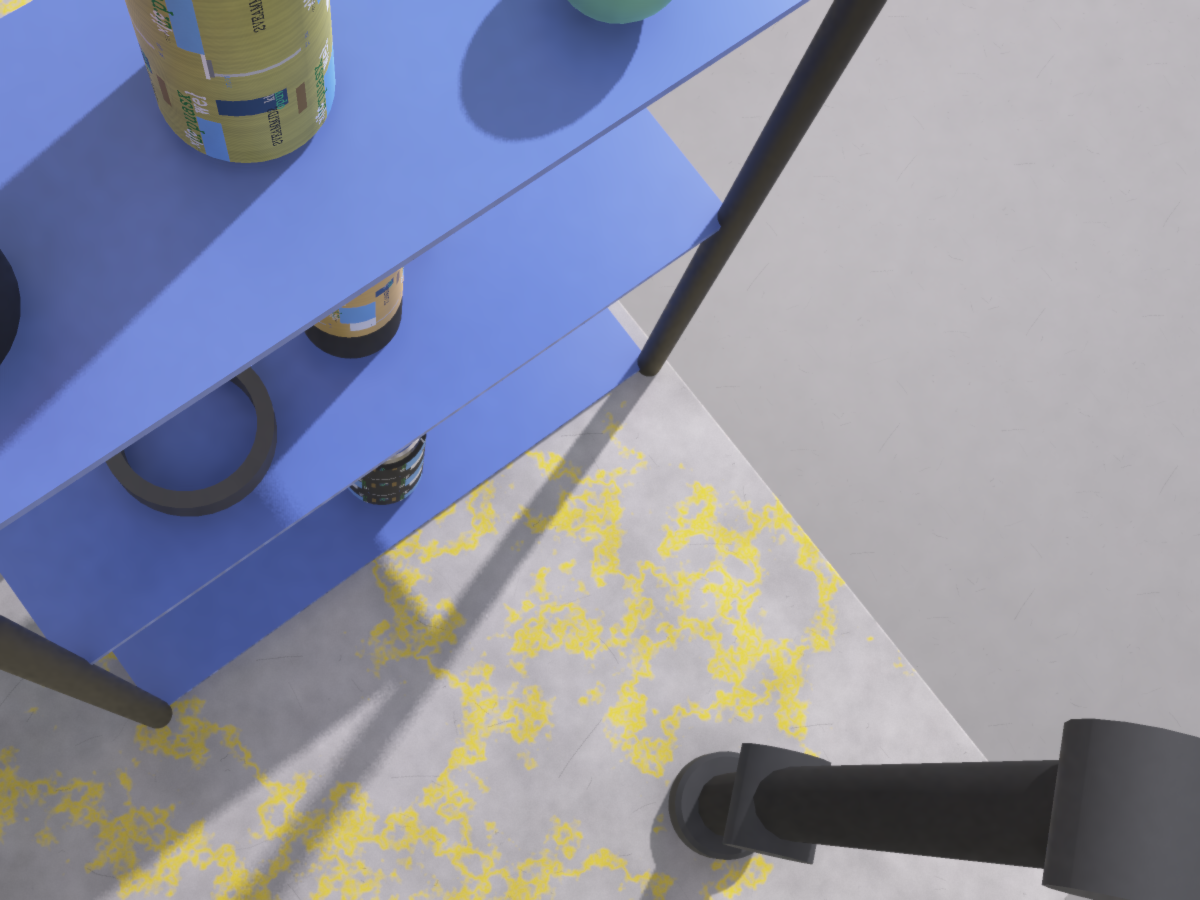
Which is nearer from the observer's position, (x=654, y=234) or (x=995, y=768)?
(x=995, y=768)

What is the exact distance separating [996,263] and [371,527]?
3.708 ft

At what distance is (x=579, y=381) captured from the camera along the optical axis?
1.190 m

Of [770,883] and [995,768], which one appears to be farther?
[770,883]

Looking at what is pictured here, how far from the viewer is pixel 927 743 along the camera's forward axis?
116.6cm

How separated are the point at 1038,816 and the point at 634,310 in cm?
131.7

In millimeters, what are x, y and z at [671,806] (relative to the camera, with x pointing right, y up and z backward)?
(54, -269, -1110)

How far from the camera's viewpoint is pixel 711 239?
3.064 ft

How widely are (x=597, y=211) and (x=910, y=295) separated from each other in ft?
3.653

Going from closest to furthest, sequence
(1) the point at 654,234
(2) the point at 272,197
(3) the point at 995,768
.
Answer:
(2) the point at 272,197
(3) the point at 995,768
(1) the point at 654,234

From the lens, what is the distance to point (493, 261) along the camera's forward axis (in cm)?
88.4

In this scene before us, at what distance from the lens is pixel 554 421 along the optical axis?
1179 millimetres

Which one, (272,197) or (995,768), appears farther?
(995,768)

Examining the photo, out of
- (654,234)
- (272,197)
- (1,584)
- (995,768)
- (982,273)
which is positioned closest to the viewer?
(272,197)

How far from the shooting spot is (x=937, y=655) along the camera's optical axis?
5.976 ft

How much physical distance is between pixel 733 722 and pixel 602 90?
26.48 inches

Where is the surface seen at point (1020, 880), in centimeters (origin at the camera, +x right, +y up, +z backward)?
(32.9, -33.7, -115.0)

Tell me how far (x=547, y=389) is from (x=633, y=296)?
71.5 centimetres

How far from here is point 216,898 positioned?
1.064 metres

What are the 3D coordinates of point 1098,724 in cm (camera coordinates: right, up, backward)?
(19.5, -10.7, -57.4)

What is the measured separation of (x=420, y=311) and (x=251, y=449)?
0.434 ft

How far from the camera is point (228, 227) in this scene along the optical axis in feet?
1.809

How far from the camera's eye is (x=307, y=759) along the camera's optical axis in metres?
1.096
